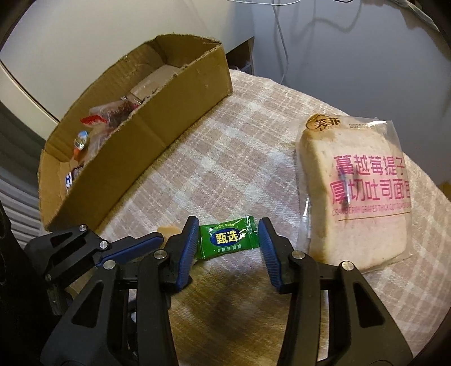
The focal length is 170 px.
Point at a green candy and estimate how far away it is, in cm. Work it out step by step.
Position in the image: (227, 238)
Edge pixels: (222, 222), (229, 253)
Size in the image = sqrt((229 - 222)**2 + (253 - 222)**2) = 32 px
True size ~ 2.4 cm
Depth = focal length * true size / size in the image = 170 * 2.4 / 32 = 12.8 cm
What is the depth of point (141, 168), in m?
0.15
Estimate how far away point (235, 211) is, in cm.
13.2
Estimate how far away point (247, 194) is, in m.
0.14
